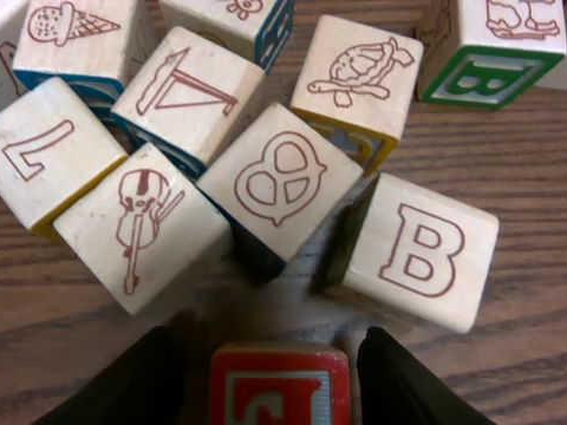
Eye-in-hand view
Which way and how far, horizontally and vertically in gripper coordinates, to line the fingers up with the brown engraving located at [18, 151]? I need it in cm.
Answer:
left by 5.8 and up by 4.5
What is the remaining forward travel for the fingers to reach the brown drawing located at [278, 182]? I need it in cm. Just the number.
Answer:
1.5
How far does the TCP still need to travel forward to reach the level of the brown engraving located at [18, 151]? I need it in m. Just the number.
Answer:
0.019
